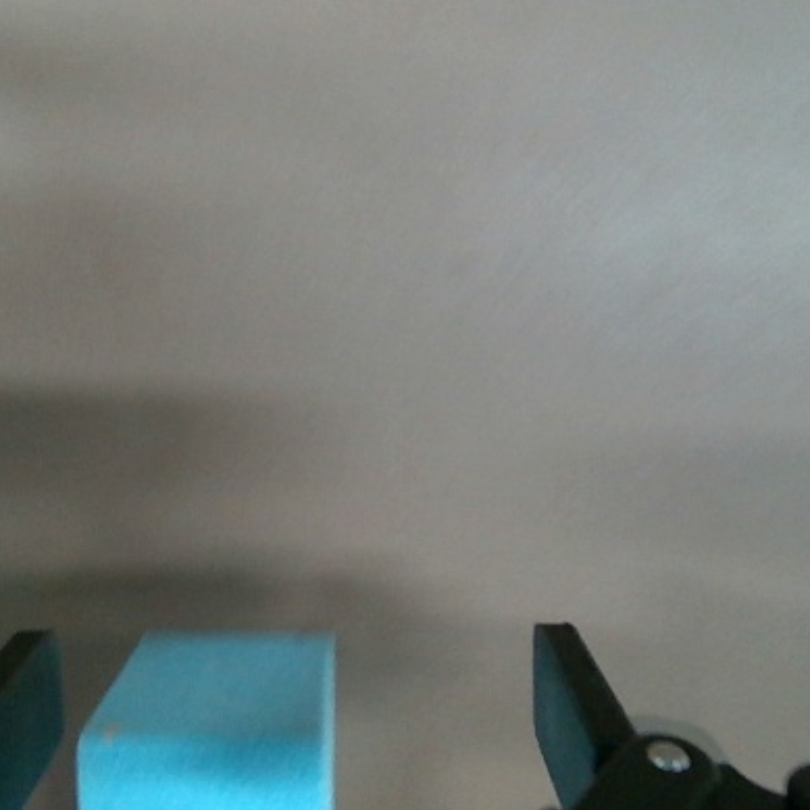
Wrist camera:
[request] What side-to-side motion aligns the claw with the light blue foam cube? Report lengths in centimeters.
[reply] left by 2.3 centimeters
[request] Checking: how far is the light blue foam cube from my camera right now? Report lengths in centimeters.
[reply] 19.0 centimeters
